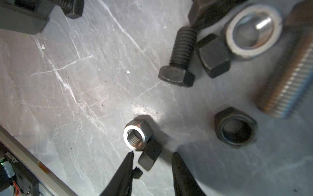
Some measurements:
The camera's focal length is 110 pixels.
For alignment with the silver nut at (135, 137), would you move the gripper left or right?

left

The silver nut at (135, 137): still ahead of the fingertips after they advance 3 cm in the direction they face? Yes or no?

no

